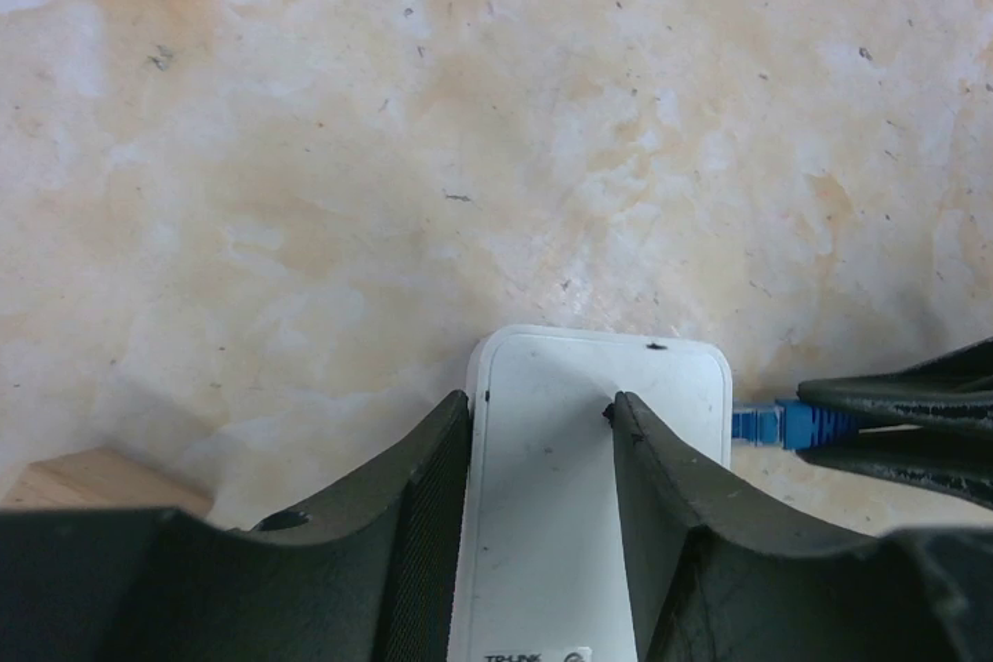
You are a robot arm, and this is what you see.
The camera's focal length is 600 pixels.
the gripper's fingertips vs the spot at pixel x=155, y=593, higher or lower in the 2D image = higher
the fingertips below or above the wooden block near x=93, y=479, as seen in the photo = above
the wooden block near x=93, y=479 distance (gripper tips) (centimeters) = 10
